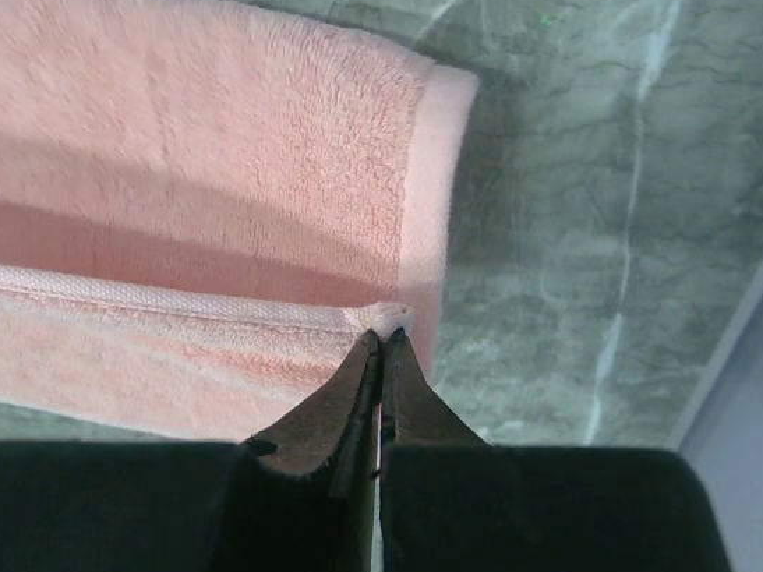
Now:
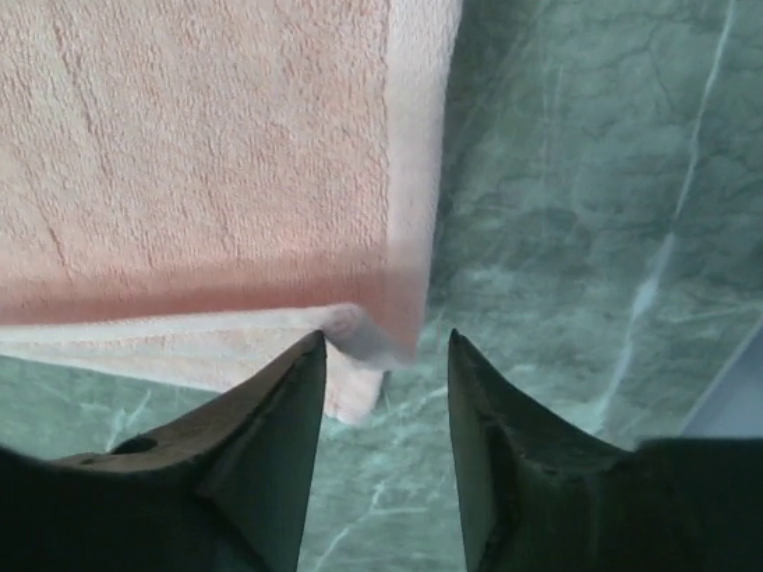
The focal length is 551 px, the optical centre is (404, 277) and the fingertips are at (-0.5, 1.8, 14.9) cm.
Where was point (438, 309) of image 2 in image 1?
[441, 373]
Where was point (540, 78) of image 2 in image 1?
[508, 204]
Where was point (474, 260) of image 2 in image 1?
[467, 336]
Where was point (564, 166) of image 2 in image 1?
[531, 265]
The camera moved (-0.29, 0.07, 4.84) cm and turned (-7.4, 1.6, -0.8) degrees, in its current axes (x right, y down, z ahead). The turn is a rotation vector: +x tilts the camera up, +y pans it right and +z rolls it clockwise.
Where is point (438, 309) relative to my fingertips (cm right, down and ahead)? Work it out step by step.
In image 1: (441, 373)
Lens distortion: small
Without the rotation = (441, 373) rotated by (7.4, -1.6, 0.8) degrees = (424, 301)
Disparity in x = 424 - 438 = -14 px
Pixels from centre = 424 - 404 = 20 px
Depth = (focal length × move right - pixels from centre × move ahead) / disparity = (551 × (-0.29) - 20 × 4.84) / (-14) = (-159.79 - 96.8) / (-14) = -256.59 / (-14) = 18.3 cm
Right of the camera = (x - centre x) × depth / focal length = (438 - 404) × 18.3 / 551 = 1.1 cm
Down from the camera = (y - centre y) × depth / focal length = (309 - 277) × 18.3 / 551 = 1.1 cm
Offset = (right, down, depth) - fingertips = (1.1, 1.1, 18.3) - (-0.5, 1.8, 14.9) = (1.6, -0.7, 3.4) cm
Is that point where the fingertips would close? no
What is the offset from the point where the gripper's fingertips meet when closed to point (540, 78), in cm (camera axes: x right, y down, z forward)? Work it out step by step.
In image 1: (508, 204)
Lens distortion: small
Without the rotation = (508, 204) rotated by (7.4, -1.6, 0.8) degrees = (496, 132)
Disparity in y = 132 - 78 = 54 px
Pixels from centre = 132 - 277 = -145 px
Depth = (focal length × move down - pixels from centre × move ahead) / disparity = (551 × 0.07 - (-145) × 4.84) / 54 = (38.57 - (-701.8)) / 54 = 740.37 / 54 = 13.7 cm
Right of the camera = (x - centre x) × depth / focal length = (540 - 404) × 13.7 / 551 = 3.4 cm
Down from the camera = (y - centre y) × depth / focal length = (78 - 277) × 13.7 / 551 = -4.9 cm
Offset = (right, down, depth) - fingertips = (3.4, -4.9, 13.7) - (-0.5, 1.8, 14.9) = (3.9, -6.7, -1.2) cm
Is that point where the fingertips would close? no
